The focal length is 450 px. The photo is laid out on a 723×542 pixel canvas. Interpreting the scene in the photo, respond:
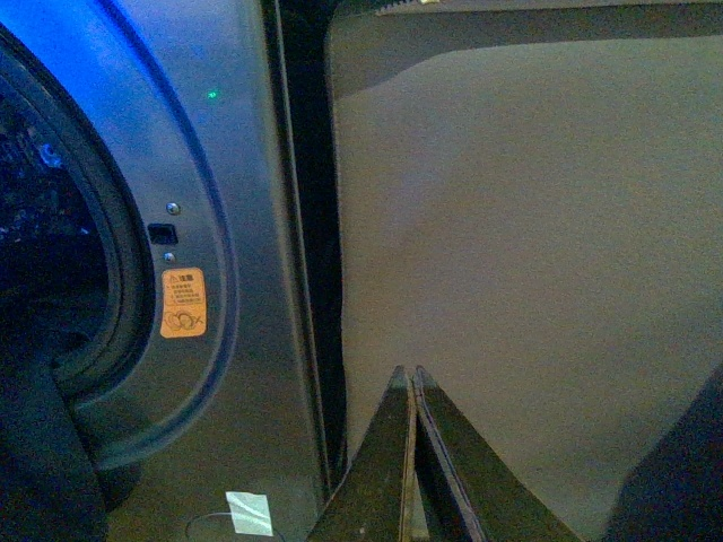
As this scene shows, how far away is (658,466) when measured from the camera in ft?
1.284

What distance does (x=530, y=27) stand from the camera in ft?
0.750

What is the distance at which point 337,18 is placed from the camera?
237mm

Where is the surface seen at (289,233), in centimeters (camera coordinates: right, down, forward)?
(-4.5, -2.7, 28.0)

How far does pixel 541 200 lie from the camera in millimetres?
273

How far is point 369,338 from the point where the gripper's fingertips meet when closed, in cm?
24.3

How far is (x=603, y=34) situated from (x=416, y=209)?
0.437 feet

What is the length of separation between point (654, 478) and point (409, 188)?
35.4 centimetres

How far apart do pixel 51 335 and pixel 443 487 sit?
396mm

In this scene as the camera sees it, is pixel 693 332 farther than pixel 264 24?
Yes

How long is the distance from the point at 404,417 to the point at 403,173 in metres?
0.210

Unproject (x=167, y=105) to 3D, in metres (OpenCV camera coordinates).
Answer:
(-0.105, -0.093, 0.242)

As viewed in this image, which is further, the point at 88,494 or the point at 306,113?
the point at 88,494

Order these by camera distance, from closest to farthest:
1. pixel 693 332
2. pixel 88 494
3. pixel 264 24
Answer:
pixel 264 24 < pixel 693 332 < pixel 88 494

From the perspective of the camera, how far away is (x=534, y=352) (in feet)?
1.099

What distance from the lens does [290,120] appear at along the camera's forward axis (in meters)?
0.256

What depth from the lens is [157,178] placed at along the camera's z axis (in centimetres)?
26.7

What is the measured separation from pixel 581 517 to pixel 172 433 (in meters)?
0.395

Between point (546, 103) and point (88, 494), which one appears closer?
point (546, 103)

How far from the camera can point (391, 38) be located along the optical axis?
9.30 inches

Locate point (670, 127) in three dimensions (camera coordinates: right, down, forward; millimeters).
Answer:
(171, -83, 247)

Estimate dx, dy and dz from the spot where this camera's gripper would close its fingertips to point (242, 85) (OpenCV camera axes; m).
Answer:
(-0.070, -0.122, 0.133)

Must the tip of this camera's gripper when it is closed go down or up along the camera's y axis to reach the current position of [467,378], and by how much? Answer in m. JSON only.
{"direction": "down", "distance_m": 0.058}

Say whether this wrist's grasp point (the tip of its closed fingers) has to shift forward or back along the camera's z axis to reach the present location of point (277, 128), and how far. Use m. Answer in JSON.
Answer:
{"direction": "forward", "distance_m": 0.148}

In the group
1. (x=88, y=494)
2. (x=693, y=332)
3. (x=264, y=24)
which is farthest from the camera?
(x=88, y=494)

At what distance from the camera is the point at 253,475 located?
0.401m

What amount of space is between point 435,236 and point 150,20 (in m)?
0.195
